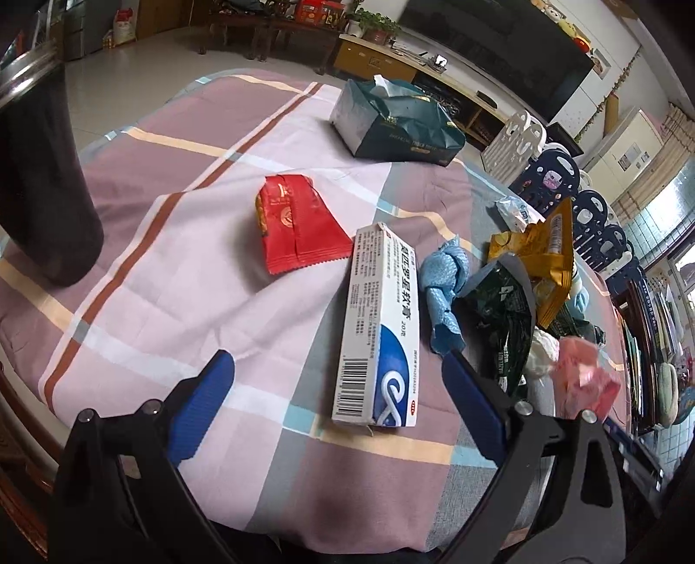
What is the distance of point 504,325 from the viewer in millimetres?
175

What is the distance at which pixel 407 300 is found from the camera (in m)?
0.170

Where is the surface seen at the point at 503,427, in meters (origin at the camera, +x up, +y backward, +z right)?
(-0.045, -0.060, 0.051)

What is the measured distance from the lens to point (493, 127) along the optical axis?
5.485 feet

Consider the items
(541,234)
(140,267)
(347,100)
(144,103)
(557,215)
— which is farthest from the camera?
(144,103)

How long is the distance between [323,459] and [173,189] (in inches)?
8.74

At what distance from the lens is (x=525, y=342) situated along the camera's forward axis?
0.161 m

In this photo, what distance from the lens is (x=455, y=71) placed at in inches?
64.91

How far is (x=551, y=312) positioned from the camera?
176 mm

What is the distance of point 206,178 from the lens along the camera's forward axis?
0.646 ft

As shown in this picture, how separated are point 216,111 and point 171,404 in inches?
12.43

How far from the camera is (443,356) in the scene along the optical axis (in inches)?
7.15

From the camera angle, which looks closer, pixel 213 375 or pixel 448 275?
pixel 213 375

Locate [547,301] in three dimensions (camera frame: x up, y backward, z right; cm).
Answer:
(-1.9, -17.5, 18.1)

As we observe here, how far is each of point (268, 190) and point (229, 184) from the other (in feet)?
0.187

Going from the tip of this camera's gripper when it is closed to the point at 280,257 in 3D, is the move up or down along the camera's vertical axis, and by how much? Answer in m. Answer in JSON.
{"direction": "up", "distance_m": 0.048}

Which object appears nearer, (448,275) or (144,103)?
(448,275)

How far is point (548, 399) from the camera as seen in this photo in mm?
197

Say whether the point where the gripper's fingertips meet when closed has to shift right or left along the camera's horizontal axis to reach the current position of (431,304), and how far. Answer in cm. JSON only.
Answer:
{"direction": "right", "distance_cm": 6.8}

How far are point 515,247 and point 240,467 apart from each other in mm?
294

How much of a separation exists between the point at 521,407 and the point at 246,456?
0.416 feet

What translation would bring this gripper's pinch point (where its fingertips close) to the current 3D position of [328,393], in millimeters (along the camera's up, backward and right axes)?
(-31, -15, -4)

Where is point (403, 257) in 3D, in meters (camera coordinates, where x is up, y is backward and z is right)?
(0.015, -0.186, 0.048)

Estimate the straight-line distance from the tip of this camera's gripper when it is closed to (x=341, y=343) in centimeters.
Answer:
3.4

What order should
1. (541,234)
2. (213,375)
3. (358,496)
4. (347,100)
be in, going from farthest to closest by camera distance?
(347,100) > (541,234) > (358,496) > (213,375)

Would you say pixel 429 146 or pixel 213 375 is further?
pixel 429 146

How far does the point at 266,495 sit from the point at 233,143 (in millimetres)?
288
